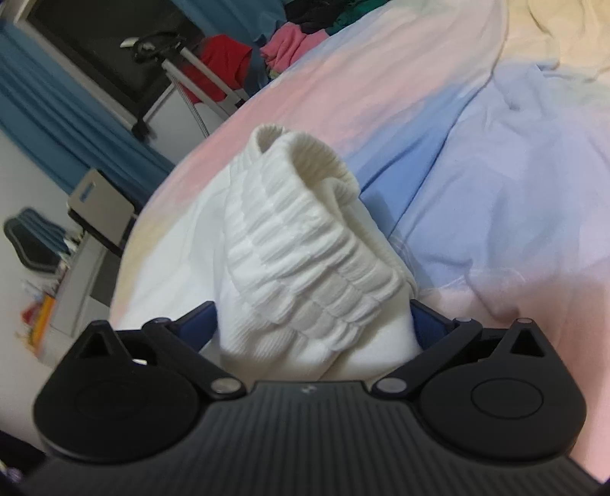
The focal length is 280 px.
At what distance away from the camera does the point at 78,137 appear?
1.309 meters

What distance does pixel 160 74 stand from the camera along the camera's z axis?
4.456 feet

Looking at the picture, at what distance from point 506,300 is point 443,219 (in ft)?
0.225

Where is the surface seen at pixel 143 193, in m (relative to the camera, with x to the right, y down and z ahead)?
(-1.156, -0.322, 1.693)

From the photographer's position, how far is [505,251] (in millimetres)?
133

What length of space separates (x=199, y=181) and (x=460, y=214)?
1.512 ft

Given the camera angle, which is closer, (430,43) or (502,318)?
(502,318)

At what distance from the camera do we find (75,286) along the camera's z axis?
3.290 feet

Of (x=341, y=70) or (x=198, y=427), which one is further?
(x=341, y=70)

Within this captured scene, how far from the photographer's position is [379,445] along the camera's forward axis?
0.042 m

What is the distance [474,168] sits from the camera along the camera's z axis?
0.555ft

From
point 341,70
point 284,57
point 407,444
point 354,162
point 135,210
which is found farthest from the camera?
point 135,210

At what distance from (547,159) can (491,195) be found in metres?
0.053

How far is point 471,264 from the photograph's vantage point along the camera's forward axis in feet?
0.473

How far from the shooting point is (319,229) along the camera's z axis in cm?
9.6

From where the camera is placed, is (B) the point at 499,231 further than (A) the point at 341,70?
No

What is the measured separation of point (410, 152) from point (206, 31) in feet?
4.878

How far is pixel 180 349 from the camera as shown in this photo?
0.070 m

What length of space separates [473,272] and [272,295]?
0.114m

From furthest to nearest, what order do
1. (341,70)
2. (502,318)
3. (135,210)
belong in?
(135,210) → (341,70) → (502,318)

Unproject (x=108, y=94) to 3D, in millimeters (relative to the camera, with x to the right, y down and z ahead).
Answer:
(-1342, -972, 1334)

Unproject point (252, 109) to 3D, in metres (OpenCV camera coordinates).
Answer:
(-0.114, -0.258, 0.509)

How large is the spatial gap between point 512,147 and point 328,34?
1.150 metres
